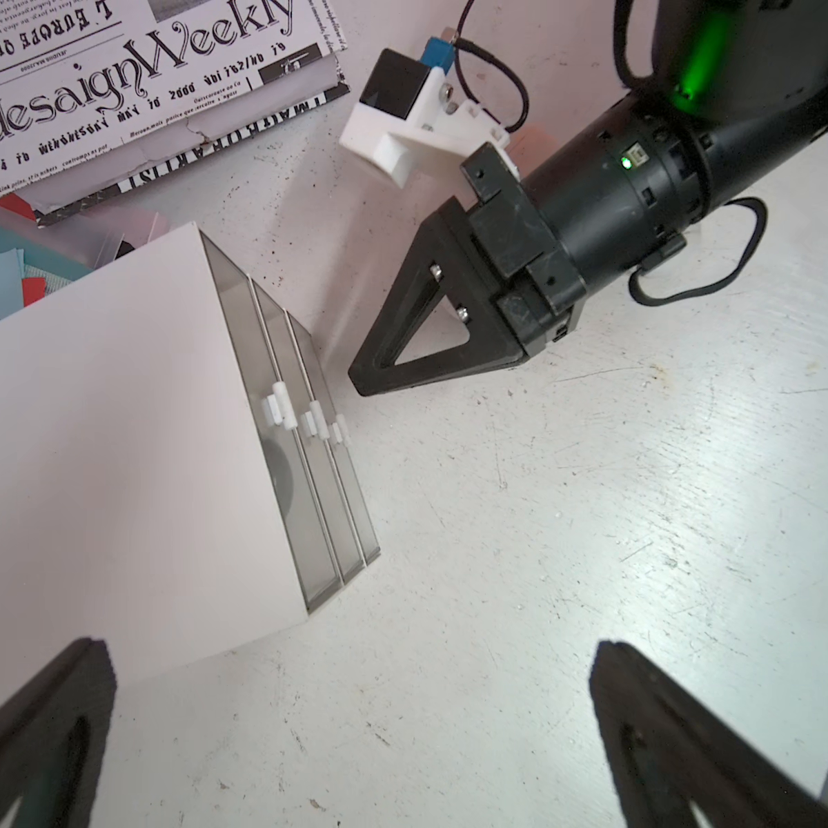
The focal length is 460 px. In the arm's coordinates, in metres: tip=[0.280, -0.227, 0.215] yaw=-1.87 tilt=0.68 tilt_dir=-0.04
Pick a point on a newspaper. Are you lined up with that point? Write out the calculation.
Newspaper: pixel (74, 76)
Going straight down, the gripper lands at: (437, 554)
Error right in the picture ≈ -0.226 m
Error up in the picture ≈ 0.291 m
Picture right, in the arm's axes = (cos(yaw), sin(yaw)) = (cos(-1.87), sin(-1.87)) = (-0.295, -0.956)
Picture up, in the arm's axes = (-sin(yaw), cos(yaw)) = (0.956, -0.295)
Move = error right × picture right + error up × picture up = -0.226 × (-0.295, -0.956) + 0.291 × (0.956, -0.295) = (0.345, 0.130) m
Target = tip + move = (0.280, -0.227) + (0.345, 0.130) = (0.625, -0.097) m
Distance to move = √(0.345² + 0.130²) = 0.369 m
Lined up (within 0.02 m)? 0.369 ≥ 0.02, so no
